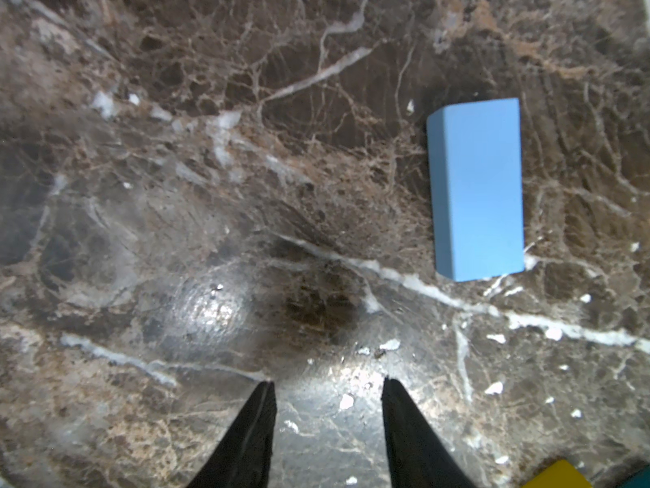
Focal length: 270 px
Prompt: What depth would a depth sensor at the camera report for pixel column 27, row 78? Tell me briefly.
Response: Depth: 9.6 cm.

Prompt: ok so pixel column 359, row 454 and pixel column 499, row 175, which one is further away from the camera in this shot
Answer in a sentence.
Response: Pixel column 359, row 454, it's more distant.

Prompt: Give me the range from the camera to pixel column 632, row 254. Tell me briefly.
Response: Depth: 12.4 cm.

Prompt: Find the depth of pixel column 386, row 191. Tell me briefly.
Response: Close to 11.2 cm.

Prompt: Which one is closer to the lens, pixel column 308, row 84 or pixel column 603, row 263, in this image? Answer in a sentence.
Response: Pixel column 308, row 84 is closest.

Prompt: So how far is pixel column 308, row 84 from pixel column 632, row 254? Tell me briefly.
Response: Close to 16.1 cm.

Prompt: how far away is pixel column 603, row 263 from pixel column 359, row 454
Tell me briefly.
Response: Close to 13.7 cm.

